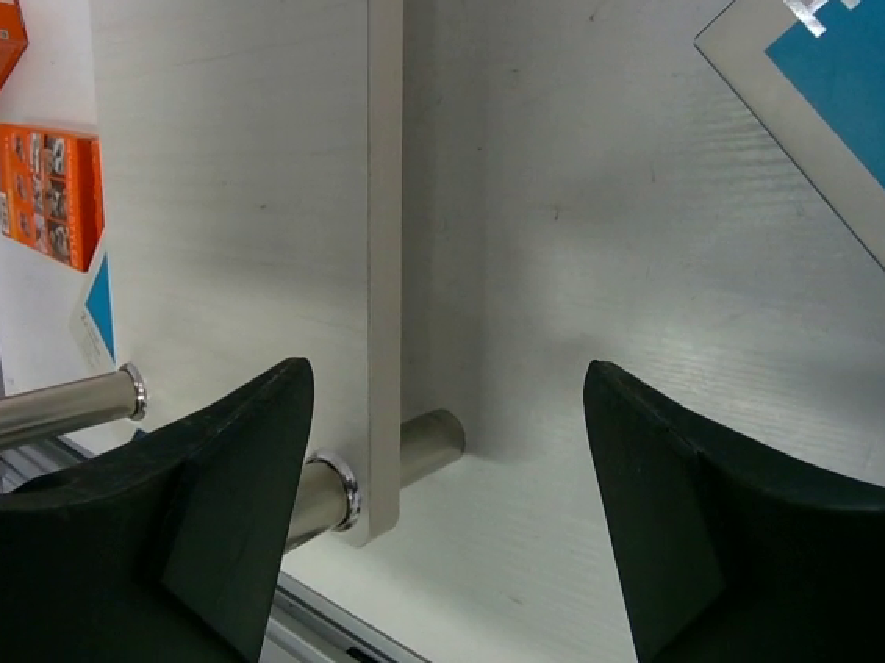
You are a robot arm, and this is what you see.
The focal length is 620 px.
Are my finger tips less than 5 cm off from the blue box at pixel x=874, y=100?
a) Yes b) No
b
